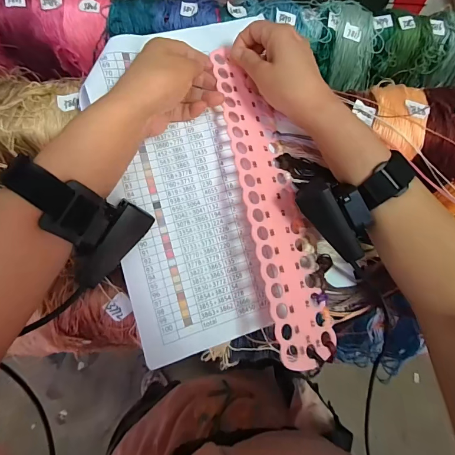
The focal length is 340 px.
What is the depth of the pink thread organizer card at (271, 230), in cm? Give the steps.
Endpoints: (226, 48), (304, 373)
Real size ~ 30.0 cm
Apparent size = sqrt((304 - 226)**2 + (373 - 48)**2) = 334 px
Distance = focal length * real size / apparent size = 340 * 30.0 / 334 = 30.5 cm
